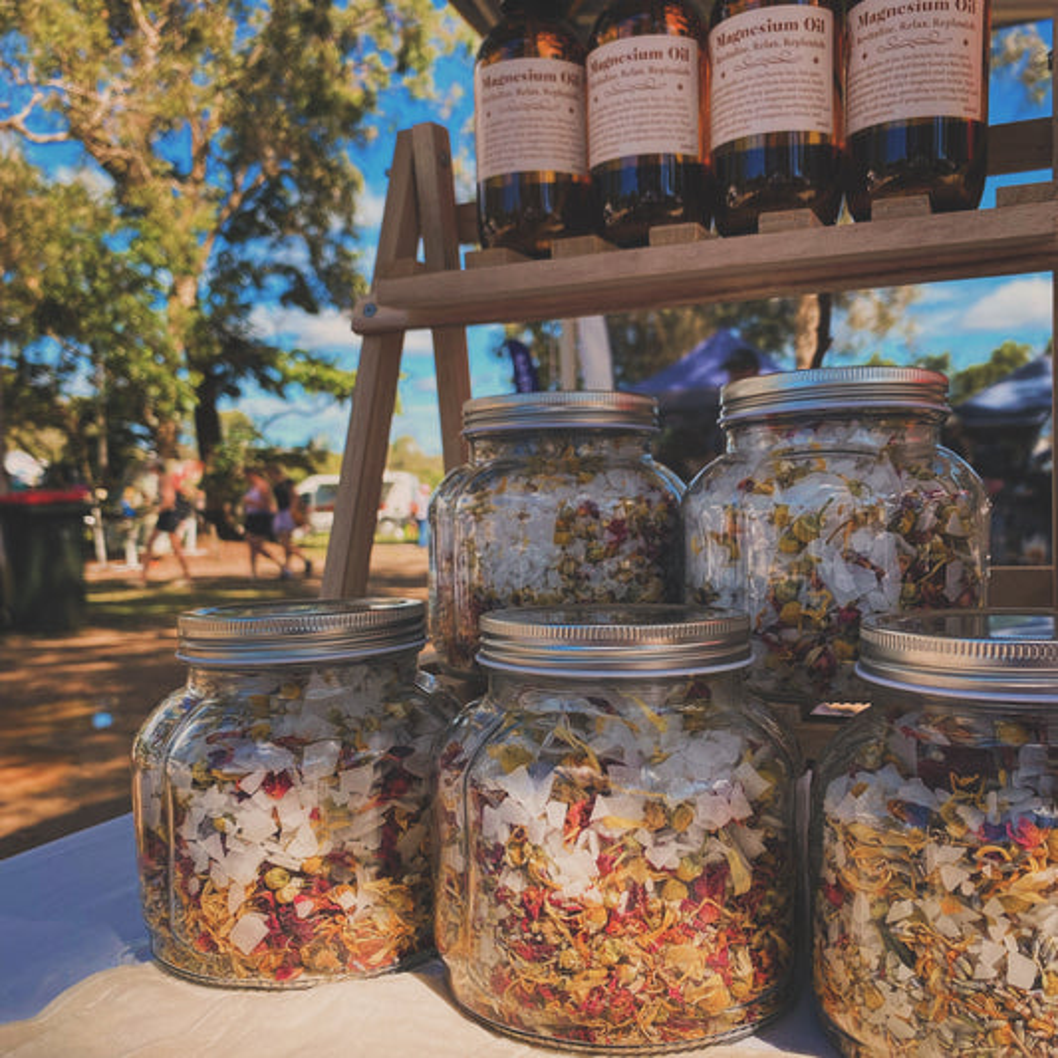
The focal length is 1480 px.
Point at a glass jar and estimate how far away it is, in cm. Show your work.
Position in the image: (616, 832)
Edge pixels: (604, 606), (628, 1047)
Apparent size = sqrt((628 - 604)^2 + (1047 - 606)^2) = 442 px
Actual size ≈ 18.9 cm
Depth = focal length * actual size / apparent size = 1480 * 18.9 / 442 = 63.3 cm
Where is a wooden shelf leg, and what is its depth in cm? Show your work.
Position in the image: (384, 354)
Edge pixels: (352, 596), (439, 128)
Apparent size = sqrt((439 - 352)^2 + (596 - 128)^2) = 476 px
Actual size ≈ 29.1 cm
Depth = focal length * actual size / apparent size = 1480 * 29.1 / 476 = 90.5 cm
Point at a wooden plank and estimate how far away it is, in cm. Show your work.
Position in the image: (729, 268)
Edge pixels: (354, 310), (1057, 239)
Apparent size = sqrt((1057 - 354)^2 + (310 - 239)^2) = 707 px
Actual size ≈ 36.0 cm
Depth = focal length * actual size / apparent size = 1480 * 36.0 / 707 = 75.4 cm
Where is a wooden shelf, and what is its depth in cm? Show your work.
Position in the image: (652, 282)
Edge pixels: (366, 342), (1057, 235)
Apparent size = sqrt((1057 - 366)^2 + (342 - 235)^2) = 699 px
Actual size ≈ 37.2 cm
Depth = focal length * actual size / apparent size = 1480 * 37.2 / 699 = 78.8 cm
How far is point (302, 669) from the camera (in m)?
0.707
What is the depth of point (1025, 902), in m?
0.571
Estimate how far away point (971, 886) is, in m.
0.578
